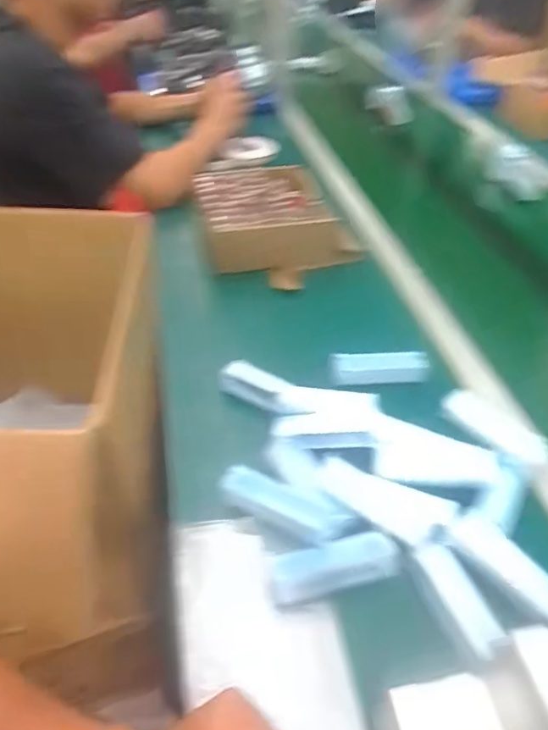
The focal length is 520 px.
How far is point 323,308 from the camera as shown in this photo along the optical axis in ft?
2.386

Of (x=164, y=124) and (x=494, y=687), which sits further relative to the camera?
(x=164, y=124)

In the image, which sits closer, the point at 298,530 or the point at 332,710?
the point at 332,710

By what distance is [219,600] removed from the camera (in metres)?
0.437

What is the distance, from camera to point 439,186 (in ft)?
4.945

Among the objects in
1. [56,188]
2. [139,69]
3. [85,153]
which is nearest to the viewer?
[85,153]

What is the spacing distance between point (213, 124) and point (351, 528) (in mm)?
979

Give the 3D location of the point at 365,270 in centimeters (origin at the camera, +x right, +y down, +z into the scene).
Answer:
(12.9, -13.4, 73.2)

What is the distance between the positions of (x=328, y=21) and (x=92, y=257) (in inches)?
71.13

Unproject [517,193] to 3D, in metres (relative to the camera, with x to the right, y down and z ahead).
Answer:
(0.471, -0.333, 1.006)

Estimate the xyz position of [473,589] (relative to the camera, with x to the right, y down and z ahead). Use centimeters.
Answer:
(16.2, 18.3, 43.9)

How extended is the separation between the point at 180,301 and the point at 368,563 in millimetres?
471

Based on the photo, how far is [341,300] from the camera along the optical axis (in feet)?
2.375

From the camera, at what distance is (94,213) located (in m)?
0.667

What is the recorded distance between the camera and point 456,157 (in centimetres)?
141.2

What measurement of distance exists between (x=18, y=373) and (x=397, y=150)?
113.1 centimetres

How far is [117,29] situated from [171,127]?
1.682 ft

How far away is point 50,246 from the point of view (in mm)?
673

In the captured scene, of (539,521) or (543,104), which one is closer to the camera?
(539,521)

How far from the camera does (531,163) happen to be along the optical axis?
1.025m

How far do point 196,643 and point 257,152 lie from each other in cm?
92.8

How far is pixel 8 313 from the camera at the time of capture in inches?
29.92

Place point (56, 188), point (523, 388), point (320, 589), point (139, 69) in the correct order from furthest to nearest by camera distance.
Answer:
point (523, 388)
point (139, 69)
point (56, 188)
point (320, 589)
